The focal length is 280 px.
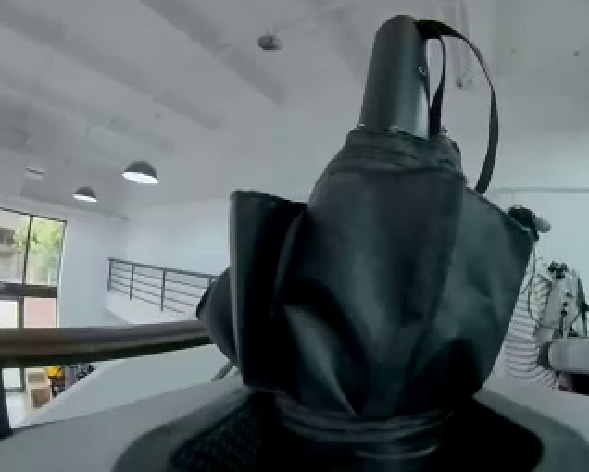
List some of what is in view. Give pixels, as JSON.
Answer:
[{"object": "umbrella", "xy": [391, 274]}]

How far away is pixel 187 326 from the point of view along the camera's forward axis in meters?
0.828

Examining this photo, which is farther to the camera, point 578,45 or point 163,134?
point 163,134

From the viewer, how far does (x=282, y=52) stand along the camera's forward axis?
311.0cm

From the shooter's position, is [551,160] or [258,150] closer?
[551,160]

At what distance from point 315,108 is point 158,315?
5.013 meters

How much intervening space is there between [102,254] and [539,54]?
9.403m

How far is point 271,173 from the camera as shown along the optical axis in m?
4.226

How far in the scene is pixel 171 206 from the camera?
236.47 inches

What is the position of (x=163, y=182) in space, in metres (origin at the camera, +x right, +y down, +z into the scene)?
(-2.950, -1.189, 6.146)

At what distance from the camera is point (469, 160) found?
2579 millimetres

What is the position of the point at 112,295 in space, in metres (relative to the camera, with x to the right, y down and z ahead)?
(-4.837, 1.521, 6.902)

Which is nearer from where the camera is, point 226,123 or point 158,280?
point 226,123

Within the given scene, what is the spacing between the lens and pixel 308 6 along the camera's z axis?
2.322 metres

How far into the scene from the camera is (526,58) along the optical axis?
1.990 m

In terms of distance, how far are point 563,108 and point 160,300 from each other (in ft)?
24.020

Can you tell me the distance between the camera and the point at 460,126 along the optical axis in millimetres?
2680

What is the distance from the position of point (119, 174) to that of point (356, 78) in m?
5.485
